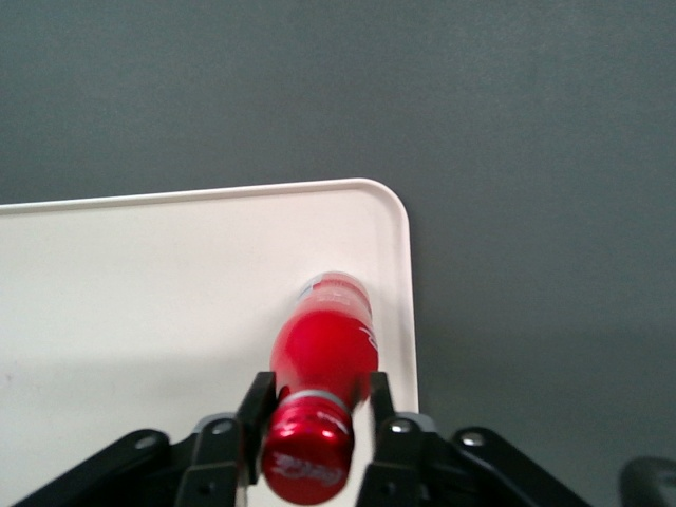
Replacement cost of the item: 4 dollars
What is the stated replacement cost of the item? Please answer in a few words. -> 4 dollars
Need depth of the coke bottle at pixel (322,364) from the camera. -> 14.8 centimeters.
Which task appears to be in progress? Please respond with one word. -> Grasping
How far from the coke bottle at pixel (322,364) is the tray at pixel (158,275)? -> 19.9 centimeters.
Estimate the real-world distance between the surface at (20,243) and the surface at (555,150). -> 39.3 centimeters.
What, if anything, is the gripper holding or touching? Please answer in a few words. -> A red bottle
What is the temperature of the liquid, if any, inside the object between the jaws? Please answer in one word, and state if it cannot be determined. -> Unknown
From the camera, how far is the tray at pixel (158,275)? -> 29.8 centimeters.
